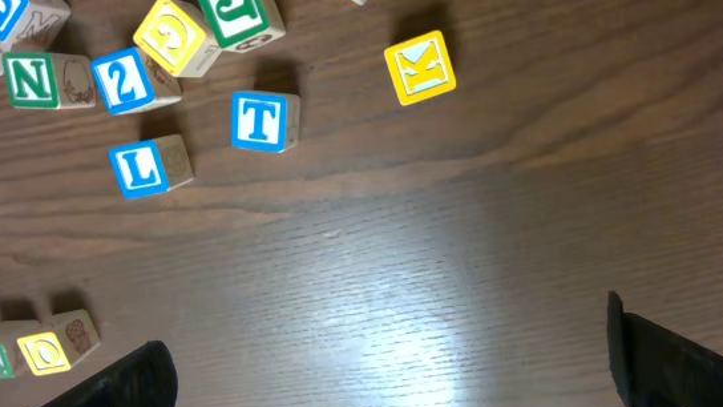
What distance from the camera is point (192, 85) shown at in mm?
267

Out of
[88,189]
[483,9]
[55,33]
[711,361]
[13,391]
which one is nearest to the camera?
[711,361]

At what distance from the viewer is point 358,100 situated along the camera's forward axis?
25.8 cm

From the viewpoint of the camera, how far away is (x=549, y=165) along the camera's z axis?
25.5cm

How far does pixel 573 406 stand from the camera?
295 millimetres

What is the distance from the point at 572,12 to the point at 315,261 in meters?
0.213

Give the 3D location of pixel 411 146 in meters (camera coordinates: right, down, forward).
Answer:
(0.031, -0.034, 0.262)

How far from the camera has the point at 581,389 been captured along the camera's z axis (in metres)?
0.291

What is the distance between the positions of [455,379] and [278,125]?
210 millimetres

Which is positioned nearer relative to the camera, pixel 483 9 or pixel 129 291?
pixel 483 9

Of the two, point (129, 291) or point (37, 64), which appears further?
point (129, 291)

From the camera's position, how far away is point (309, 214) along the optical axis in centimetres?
28.1

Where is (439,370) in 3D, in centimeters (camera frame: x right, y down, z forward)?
(5.5, 11.7, 30.0)

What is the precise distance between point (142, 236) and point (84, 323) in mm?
84

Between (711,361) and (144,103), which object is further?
(144,103)

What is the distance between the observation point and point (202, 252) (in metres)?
0.296

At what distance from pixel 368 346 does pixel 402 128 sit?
15.2 centimetres

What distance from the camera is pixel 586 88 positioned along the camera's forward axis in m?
0.241

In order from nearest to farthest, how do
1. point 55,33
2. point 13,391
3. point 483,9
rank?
point 483,9, point 55,33, point 13,391

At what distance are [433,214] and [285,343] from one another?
0.141 m

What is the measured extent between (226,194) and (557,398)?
266 mm

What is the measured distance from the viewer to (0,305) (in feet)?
1.071

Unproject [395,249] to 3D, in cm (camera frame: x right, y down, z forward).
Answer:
(2.2, 3.0, 28.0)
